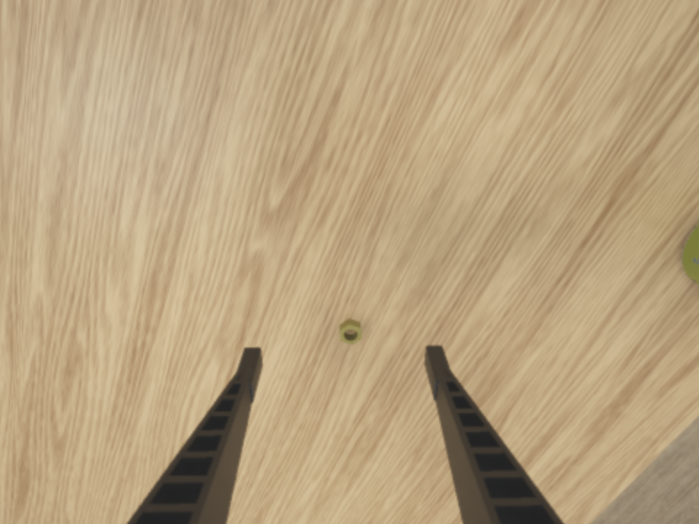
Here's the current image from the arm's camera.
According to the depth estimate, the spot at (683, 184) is two hundred thirty-two millimetres from the camera.
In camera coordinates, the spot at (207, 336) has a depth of two hundred sixty-five millimetres.
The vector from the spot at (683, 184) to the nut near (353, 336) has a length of one hundred ninety-six millimetres.
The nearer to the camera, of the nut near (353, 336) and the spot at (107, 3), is the spot at (107, 3).
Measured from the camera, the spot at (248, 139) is two hundred sixteen millimetres away.
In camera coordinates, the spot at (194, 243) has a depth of two hundred thirty-nine millimetres.
